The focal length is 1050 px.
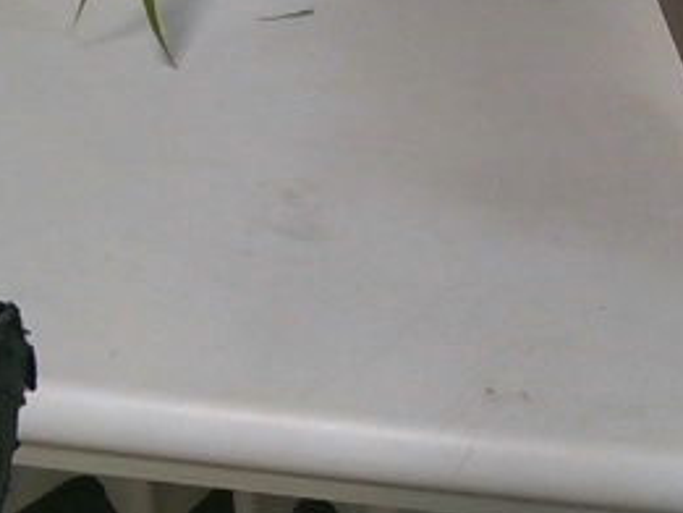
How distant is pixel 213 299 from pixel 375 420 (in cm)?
7.6

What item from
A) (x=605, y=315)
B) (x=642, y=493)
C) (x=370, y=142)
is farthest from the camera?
(x=370, y=142)

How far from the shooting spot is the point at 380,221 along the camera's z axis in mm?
404

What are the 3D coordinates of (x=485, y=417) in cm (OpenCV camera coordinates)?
(4.5, 4.9, 32.9)

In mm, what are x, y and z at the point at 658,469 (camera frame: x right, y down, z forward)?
(95, 63, 319)

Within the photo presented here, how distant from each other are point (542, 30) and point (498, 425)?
272 millimetres

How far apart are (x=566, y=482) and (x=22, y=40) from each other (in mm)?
335

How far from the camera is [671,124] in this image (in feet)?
1.528

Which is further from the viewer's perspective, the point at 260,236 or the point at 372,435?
the point at 260,236

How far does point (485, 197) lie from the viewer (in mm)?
418

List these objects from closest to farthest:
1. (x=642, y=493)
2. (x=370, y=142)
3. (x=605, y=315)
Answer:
(x=642, y=493) → (x=605, y=315) → (x=370, y=142)

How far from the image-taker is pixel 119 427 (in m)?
0.331

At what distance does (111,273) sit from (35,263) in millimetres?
28

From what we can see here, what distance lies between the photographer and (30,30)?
0.512 m

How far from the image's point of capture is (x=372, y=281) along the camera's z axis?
1.234 ft

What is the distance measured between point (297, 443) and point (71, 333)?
86 millimetres

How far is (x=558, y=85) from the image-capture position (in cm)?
49.0

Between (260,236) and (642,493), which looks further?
(260,236)

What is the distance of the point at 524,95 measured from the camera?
0.483 m

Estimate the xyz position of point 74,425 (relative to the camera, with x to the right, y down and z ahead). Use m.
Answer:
(-0.083, 0.052, 0.333)

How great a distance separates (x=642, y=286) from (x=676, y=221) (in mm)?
46

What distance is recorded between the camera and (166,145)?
438 millimetres
